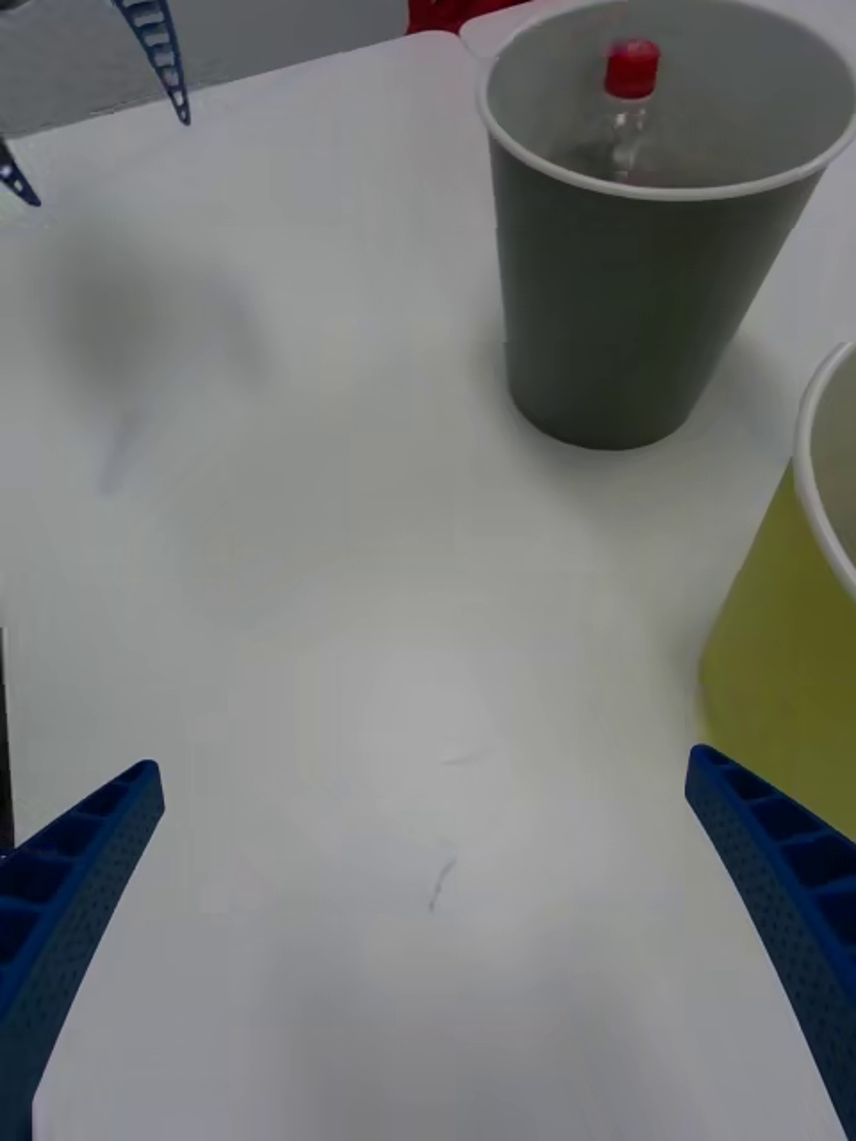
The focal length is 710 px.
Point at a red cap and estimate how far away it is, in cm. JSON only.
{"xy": [632, 68], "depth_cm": 44.8}
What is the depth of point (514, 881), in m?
0.40
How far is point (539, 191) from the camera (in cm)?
36.4
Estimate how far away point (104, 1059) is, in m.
0.35
